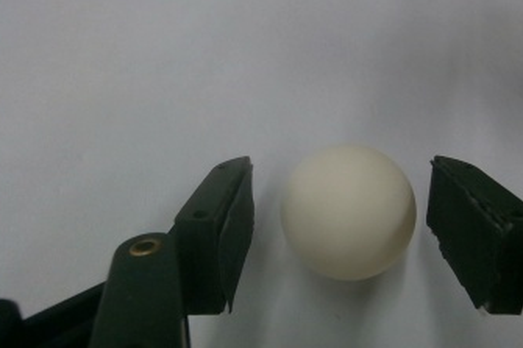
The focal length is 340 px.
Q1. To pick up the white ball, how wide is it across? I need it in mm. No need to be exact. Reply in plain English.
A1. About 37 mm.

